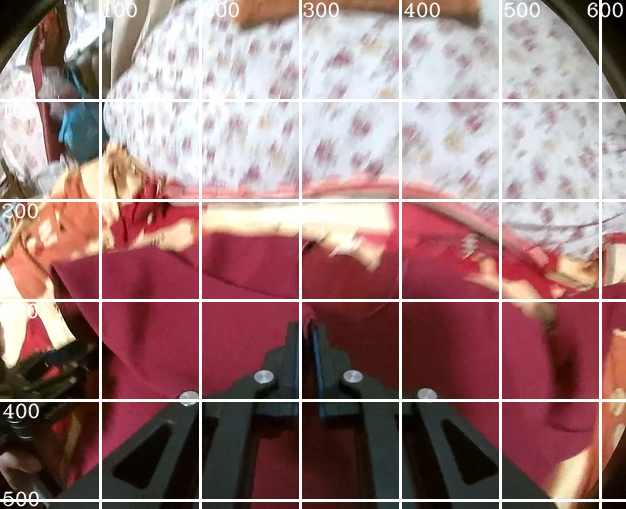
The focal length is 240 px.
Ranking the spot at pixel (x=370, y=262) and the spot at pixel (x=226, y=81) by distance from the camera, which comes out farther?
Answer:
the spot at pixel (x=226, y=81)
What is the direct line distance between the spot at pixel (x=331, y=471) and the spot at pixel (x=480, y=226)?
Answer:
0.276 metres
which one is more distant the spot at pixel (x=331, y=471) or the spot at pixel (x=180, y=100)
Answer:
the spot at pixel (x=180, y=100)
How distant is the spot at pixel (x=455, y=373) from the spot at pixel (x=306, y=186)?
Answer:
0.273 metres
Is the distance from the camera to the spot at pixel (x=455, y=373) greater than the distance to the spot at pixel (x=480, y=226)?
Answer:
no
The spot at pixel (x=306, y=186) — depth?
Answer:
0.308 metres
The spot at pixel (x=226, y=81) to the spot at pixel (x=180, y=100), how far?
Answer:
0.126 metres
